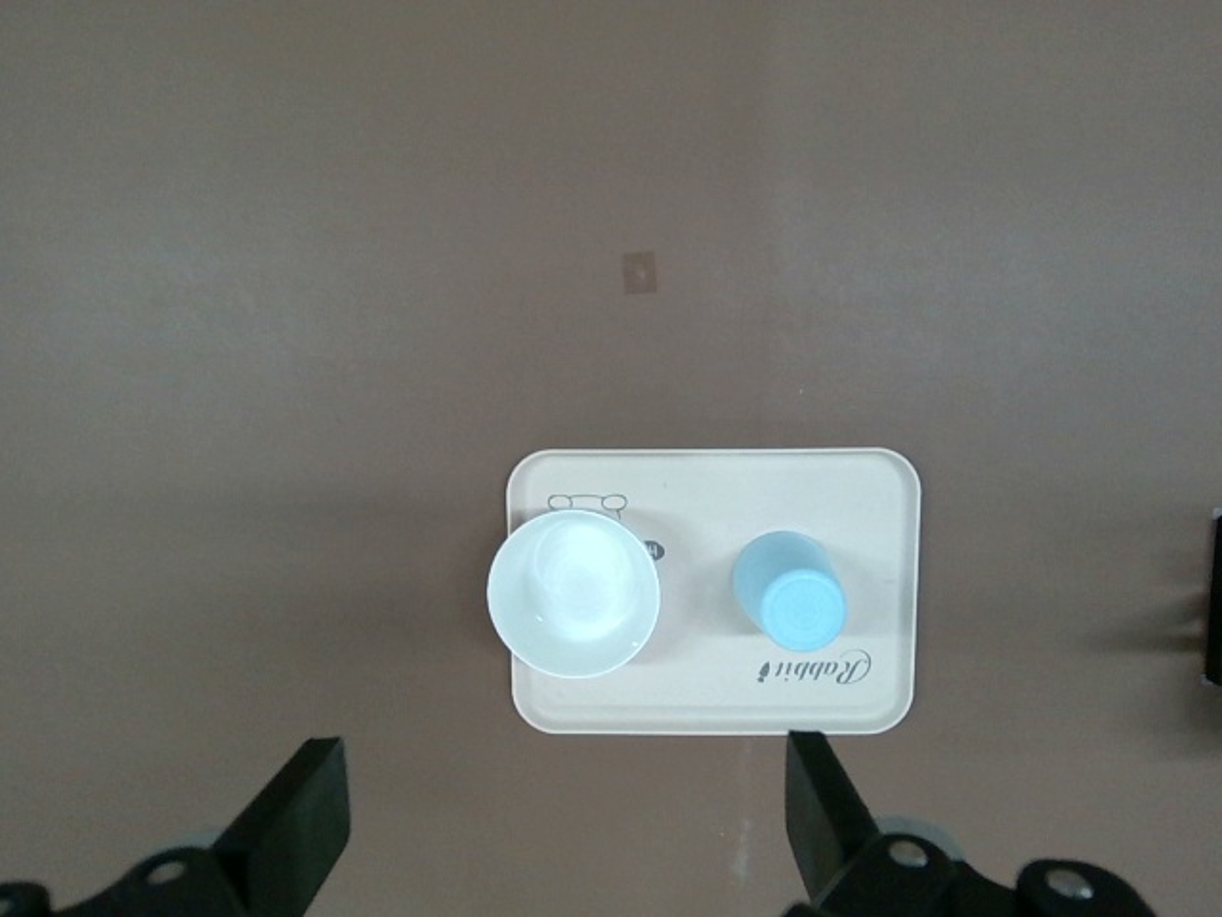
### the white bowl how wide
Use cm. Number only.
12.0

### Please tell me whether the light blue cup or the white bowl is farther from the camera.
white bowl

### Compute the depth of the cream tray in camera coordinates. Use cm. Number only.
55.6

